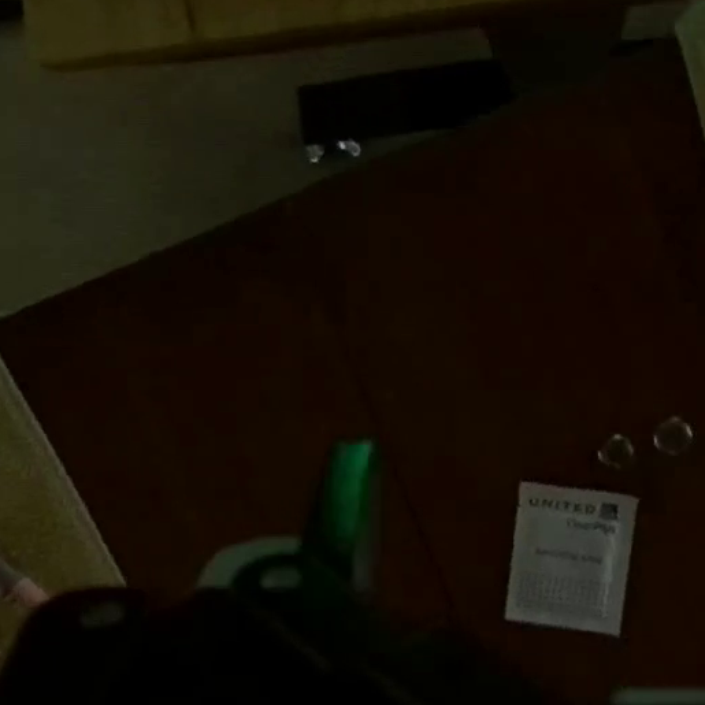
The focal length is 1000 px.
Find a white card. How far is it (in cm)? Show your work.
Position in the image: (574, 522)
Opposite edges: (560, 628), (579, 491)
Size in pixels = √((579 − 560)² + (628 − 491)²) = 138 px
Actual size ≈ 7.8 cm
Distance from the camera = focal length × actual size / size in pixels = 1000 × 7.8 / 138 = 56.5 cm
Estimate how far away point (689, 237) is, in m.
0.527
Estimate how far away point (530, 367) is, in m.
0.544
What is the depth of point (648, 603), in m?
0.551
